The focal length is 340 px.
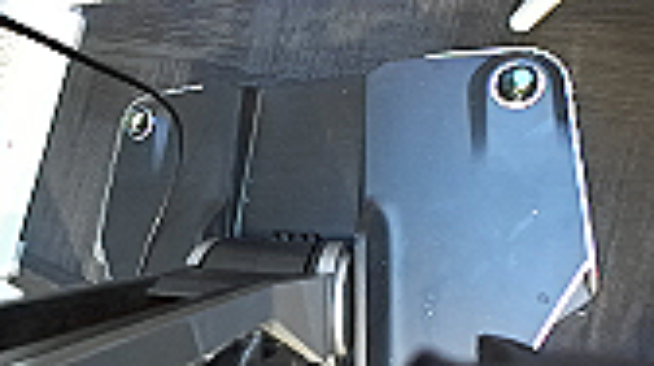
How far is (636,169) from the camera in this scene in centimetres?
55.0

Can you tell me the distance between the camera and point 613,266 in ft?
1.80

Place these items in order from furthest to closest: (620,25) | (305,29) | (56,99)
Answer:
(56,99)
(305,29)
(620,25)

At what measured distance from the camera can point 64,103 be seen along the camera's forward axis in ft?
3.22

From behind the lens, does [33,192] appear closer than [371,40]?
No

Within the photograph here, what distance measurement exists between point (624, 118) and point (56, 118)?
53.09 inches

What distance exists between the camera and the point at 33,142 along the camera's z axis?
1003 mm

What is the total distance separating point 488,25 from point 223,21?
598 mm

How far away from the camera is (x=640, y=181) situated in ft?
1.79

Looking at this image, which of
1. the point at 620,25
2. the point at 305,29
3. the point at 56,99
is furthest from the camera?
the point at 56,99

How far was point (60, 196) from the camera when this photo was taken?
95.8 centimetres

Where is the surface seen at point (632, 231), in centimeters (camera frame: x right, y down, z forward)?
(50.9, 7.4, 54.4)

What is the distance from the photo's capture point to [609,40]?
0.57 meters

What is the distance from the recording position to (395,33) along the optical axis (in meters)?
0.70

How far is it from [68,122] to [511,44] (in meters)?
1.13

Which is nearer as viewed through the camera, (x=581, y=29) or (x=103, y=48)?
(x=581, y=29)

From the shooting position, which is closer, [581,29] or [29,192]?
[581,29]

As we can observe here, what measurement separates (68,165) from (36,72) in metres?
0.32

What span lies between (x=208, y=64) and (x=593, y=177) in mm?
837

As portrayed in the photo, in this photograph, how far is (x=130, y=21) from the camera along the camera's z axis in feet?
3.07

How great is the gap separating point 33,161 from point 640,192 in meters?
1.44

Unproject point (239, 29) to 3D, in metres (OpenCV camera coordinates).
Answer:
(-0.189, -0.380, 0.820)

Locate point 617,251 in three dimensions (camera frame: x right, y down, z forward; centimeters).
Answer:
(48.7, 10.6, 54.8)
